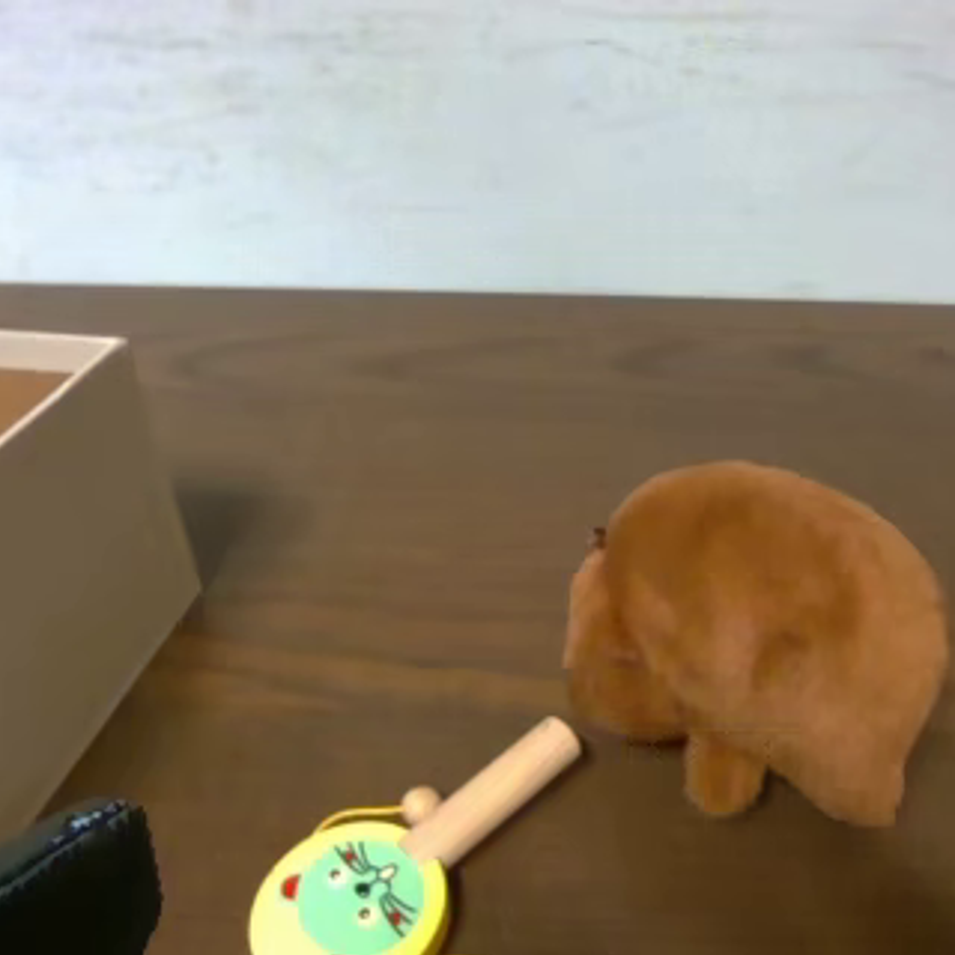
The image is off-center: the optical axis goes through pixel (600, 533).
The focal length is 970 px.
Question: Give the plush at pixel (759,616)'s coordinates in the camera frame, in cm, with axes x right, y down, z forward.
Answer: (4.0, 2.1, 24.6)

